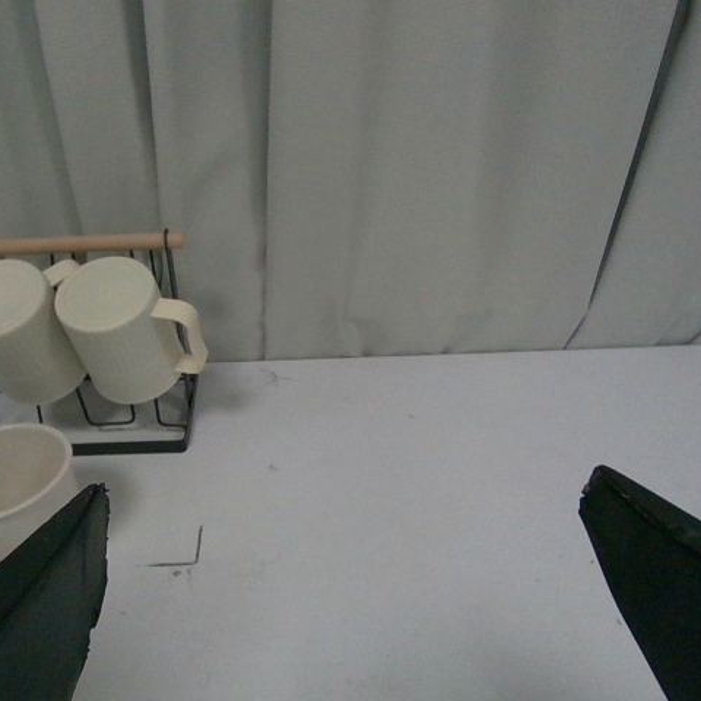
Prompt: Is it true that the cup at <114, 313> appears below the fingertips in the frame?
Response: no

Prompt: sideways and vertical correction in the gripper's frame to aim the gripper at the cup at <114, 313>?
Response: left: 0.124 metres and down: 0.111 metres

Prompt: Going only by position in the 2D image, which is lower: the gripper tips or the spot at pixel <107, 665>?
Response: the spot at pixel <107, 665>

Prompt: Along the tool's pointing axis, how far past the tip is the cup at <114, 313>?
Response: roughly 0.300 metres

